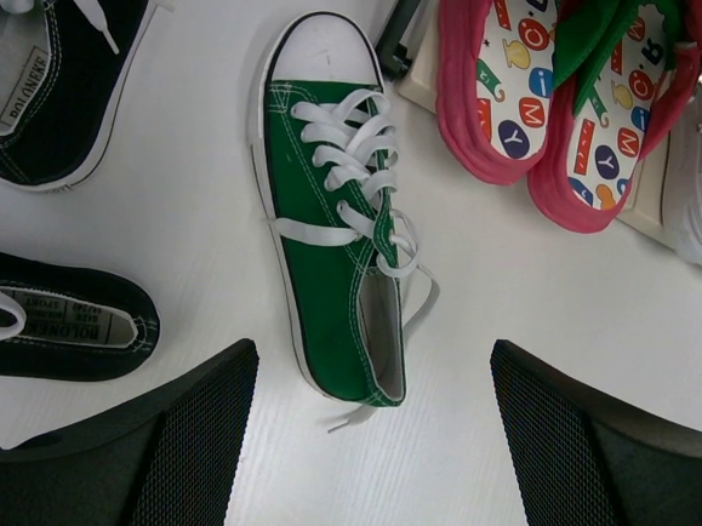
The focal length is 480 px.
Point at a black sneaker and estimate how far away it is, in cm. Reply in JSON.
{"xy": [69, 324], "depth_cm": 26.4}
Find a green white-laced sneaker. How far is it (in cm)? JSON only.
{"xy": [319, 126], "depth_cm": 28.0}
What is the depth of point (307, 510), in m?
0.324
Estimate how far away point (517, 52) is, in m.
0.326
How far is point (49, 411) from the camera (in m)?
0.273
